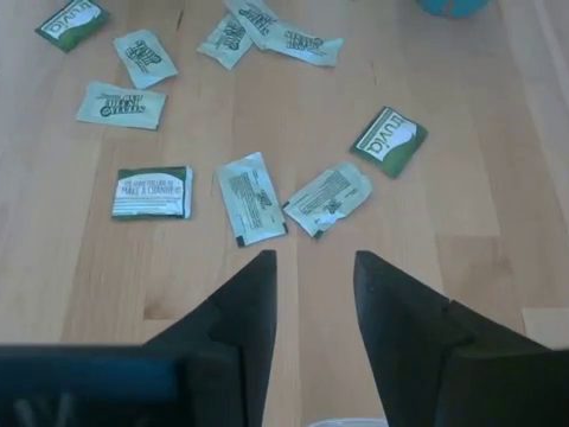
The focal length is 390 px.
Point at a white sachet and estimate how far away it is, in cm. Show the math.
Pixel: (151, 67)
Edge pixels: (126, 67), (162, 47)
Size in the image = sqrt((162 - 126)^2 + (67 - 47)^2) = 41 px
Physical size: about 3.4 cm
Depth = focal length * physical size / size in the image = 390 * 3.4 / 41 = 32.3 cm
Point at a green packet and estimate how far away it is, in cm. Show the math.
Pixel: (392, 136)
Edge pixels: (369, 125), (410, 157)
Size in the image = sqrt((410 - 369)^2 + (157 - 125)^2) = 52 px
Physical size: about 3.9 cm
Depth = focal length * physical size / size in the image = 390 * 3.9 / 52 = 29.2 cm
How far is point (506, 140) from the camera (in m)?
0.29
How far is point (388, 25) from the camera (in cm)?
33.9
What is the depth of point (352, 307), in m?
0.24
